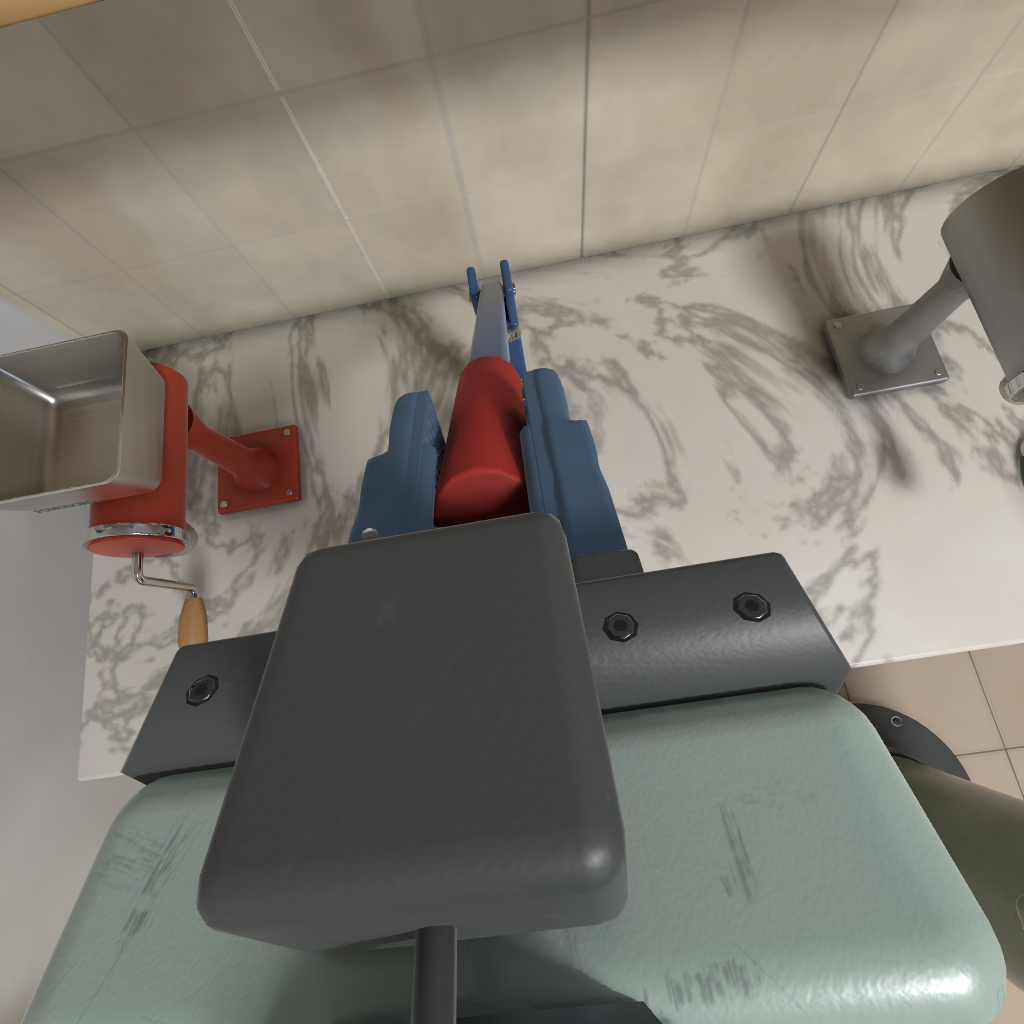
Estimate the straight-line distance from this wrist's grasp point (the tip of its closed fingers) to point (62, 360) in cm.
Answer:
49.9

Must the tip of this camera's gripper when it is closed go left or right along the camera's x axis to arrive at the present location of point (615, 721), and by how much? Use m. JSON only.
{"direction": "right", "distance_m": 0.021}

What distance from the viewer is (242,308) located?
29.21 inches

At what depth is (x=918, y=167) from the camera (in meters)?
0.680

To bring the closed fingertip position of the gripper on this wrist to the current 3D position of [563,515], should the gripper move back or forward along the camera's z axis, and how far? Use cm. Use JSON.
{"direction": "back", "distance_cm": 5.6}

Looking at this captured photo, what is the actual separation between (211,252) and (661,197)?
58.7cm

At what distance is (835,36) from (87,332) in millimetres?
1004

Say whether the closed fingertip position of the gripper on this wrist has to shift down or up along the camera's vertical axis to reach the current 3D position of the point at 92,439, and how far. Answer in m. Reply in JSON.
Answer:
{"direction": "up", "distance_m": 0.039}

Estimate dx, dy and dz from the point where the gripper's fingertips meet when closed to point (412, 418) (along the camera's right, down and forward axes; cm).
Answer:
(-1.8, 0.3, -2.0)

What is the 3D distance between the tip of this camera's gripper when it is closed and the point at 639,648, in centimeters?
10.4

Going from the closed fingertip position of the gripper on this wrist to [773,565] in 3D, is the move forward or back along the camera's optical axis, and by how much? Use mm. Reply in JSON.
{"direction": "back", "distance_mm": 84}

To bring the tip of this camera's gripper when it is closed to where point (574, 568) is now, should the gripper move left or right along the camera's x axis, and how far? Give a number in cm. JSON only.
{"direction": "right", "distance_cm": 2.0}

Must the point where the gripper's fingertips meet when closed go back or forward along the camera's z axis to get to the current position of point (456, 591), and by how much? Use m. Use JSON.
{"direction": "back", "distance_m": 0.105}

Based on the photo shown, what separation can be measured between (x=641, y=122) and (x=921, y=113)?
35.2cm

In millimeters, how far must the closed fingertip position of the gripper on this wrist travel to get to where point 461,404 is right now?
9

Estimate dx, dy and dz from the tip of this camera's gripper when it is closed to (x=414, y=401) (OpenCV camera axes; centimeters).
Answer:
(-1.9, -0.3, -1.4)

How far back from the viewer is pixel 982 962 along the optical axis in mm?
42

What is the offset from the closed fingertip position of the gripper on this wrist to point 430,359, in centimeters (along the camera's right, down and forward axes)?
(-11.1, -19.5, 57.9)

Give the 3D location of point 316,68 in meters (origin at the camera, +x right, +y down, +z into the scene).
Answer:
(-0.181, -0.411, 0.465)

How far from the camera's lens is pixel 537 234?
2.270 ft
